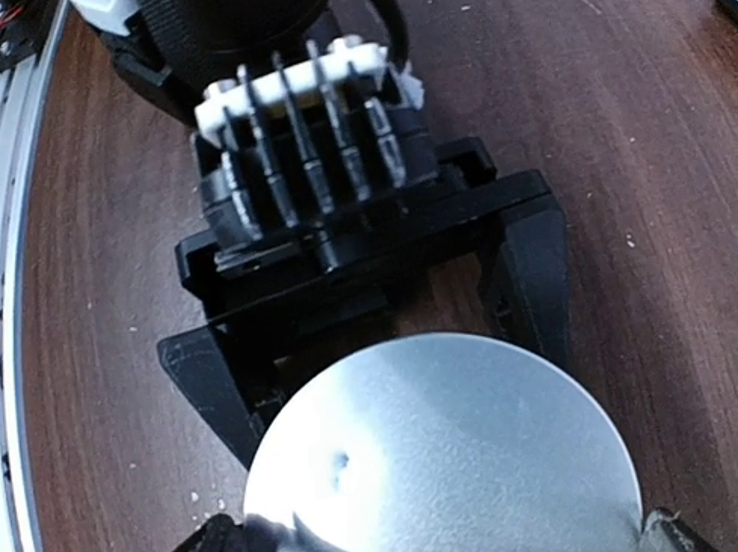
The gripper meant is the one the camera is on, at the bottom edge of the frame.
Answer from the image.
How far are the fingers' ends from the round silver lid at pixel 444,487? about 1.3 cm
